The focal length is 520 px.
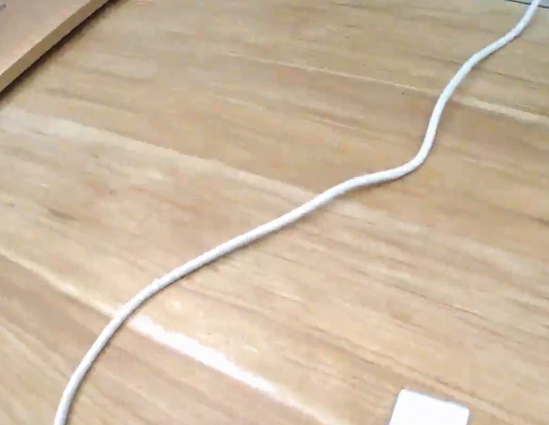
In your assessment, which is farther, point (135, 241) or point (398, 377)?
point (135, 241)

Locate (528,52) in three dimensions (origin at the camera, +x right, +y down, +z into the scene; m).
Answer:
(0.130, -0.085, 0.274)

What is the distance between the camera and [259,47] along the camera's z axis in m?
0.32

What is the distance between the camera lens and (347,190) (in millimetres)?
229

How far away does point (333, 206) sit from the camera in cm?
22.6

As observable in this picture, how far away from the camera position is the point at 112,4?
1.346ft

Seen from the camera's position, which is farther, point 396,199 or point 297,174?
point 297,174

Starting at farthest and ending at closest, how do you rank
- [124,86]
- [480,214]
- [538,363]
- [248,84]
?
[124,86], [248,84], [480,214], [538,363]

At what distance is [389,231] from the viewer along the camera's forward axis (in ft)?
0.69

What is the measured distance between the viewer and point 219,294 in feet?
0.68

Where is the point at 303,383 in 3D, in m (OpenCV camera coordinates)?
(0.011, 0.057, 0.173)

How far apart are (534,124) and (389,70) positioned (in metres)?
0.08

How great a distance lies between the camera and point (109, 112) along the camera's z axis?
0.31 m

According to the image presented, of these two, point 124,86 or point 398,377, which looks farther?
point 124,86

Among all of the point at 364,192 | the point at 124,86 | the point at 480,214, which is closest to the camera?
the point at 480,214

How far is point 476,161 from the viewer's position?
0.747 ft

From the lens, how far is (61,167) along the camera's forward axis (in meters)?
0.28

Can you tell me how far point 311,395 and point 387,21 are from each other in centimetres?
23.0

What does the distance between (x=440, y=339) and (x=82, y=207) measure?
18.1cm

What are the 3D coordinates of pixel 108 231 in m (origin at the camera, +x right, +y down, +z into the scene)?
(-0.077, 0.006, 0.243)

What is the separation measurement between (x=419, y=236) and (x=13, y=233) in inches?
7.70

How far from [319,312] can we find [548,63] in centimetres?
18.0

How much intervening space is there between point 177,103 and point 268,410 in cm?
19.0
